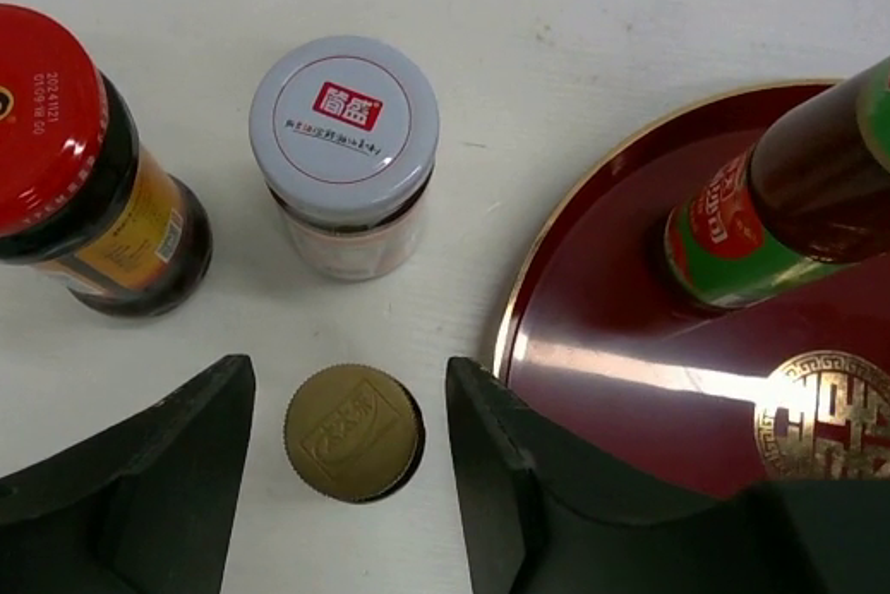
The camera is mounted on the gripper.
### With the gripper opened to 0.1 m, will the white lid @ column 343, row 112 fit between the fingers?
Yes

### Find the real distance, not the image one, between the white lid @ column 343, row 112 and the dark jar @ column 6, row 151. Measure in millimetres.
98

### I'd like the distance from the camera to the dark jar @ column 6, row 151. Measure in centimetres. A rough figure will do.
17

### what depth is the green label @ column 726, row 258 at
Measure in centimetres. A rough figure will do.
24

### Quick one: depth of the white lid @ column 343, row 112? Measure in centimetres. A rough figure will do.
21

